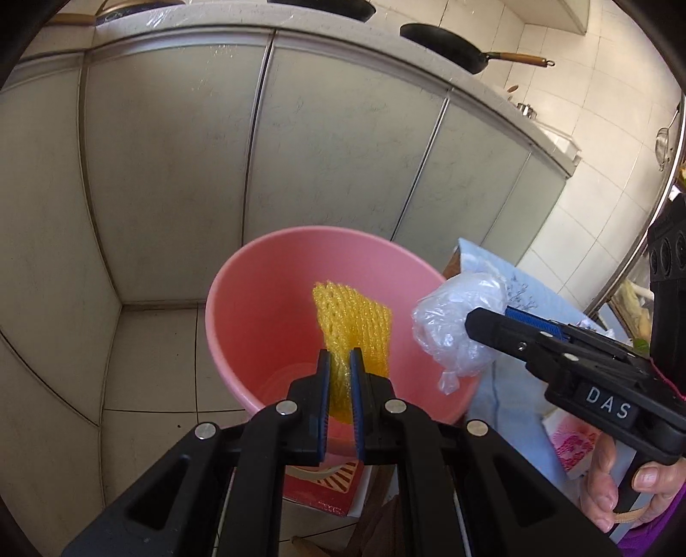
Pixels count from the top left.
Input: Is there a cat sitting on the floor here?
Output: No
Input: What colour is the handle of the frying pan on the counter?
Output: Brown
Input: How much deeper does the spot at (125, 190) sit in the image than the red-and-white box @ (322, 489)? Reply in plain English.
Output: Compared with the red-and-white box @ (322, 489), the spot at (125, 190) is farther from the lens by 103 mm.
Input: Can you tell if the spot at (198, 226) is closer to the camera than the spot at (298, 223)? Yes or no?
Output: yes
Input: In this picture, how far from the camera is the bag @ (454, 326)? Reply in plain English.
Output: The depth of the bag @ (454, 326) is 137 mm.
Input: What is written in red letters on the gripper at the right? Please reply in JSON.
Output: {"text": "DAS", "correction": "The letters are white, not red."}
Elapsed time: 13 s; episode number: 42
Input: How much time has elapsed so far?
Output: So far, 13 seconds have elapsed.
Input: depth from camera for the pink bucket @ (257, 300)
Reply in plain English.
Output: The pink bucket @ (257, 300) sits 260 mm from the camera.
